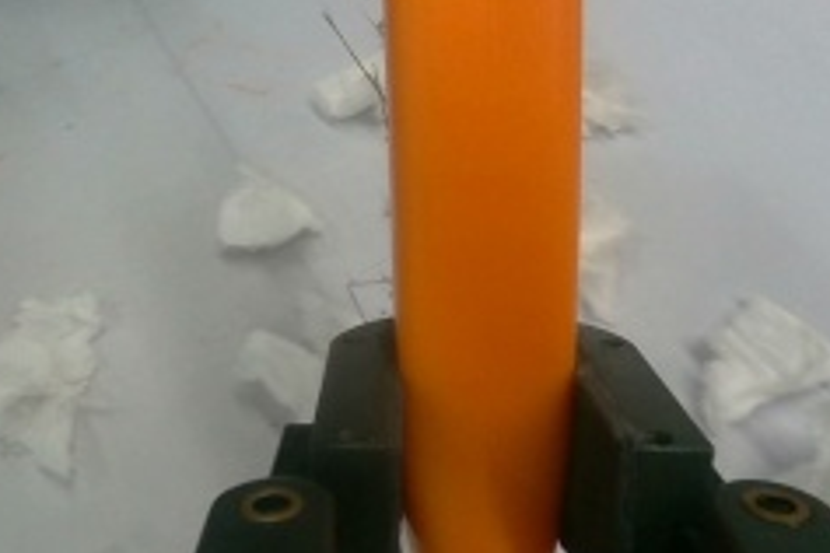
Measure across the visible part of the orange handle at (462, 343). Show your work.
Physical size ≈ 2.0 cm
Opposite edges: (400, 343), (572, 343)
Apparent size = 572 − 400 = 172 px
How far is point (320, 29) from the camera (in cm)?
32.2
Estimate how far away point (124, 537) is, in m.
0.219
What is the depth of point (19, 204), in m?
0.282
